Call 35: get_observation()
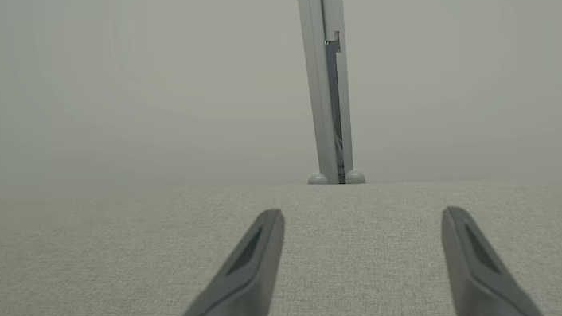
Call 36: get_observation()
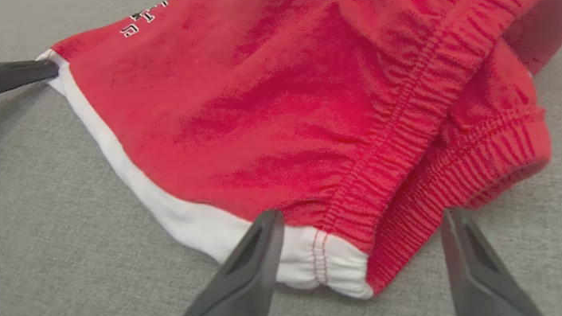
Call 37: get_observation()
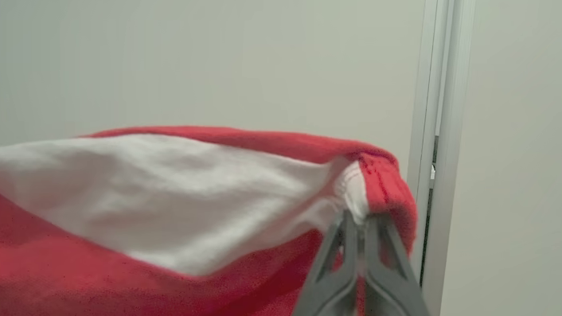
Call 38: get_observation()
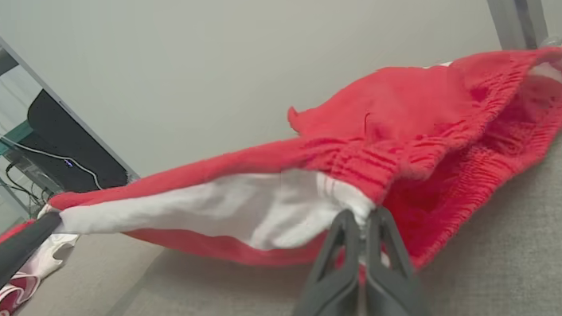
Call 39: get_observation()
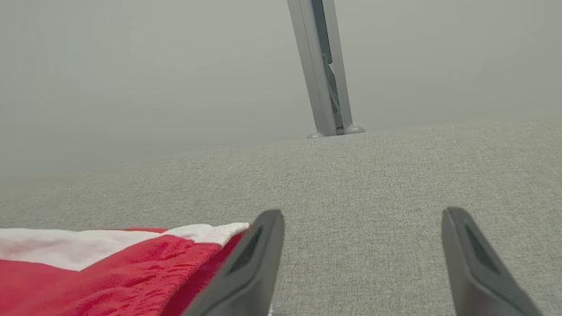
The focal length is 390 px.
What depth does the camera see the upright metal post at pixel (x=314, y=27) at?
64.3 cm
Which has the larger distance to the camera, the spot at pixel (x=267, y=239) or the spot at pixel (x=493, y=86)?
the spot at pixel (x=493, y=86)
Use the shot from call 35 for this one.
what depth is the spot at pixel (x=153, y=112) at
79.5 cm
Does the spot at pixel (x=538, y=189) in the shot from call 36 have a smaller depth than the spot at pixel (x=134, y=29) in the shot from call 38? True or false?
true
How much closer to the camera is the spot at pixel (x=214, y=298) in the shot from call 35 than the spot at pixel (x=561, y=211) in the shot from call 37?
39.8 cm
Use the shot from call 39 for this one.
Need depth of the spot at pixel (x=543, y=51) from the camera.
57.5 cm
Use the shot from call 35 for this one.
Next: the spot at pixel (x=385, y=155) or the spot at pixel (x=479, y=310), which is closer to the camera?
the spot at pixel (x=479, y=310)
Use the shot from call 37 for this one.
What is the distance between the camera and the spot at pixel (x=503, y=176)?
51.4 cm
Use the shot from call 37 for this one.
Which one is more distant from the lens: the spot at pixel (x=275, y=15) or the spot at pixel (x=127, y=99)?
the spot at pixel (x=127, y=99)
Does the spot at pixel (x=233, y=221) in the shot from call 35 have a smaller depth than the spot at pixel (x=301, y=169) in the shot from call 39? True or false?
false
